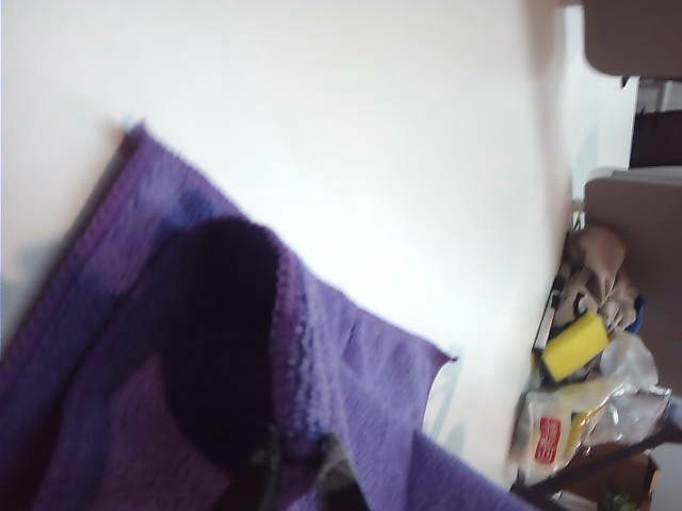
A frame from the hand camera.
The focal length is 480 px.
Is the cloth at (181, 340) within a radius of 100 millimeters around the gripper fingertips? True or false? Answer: true
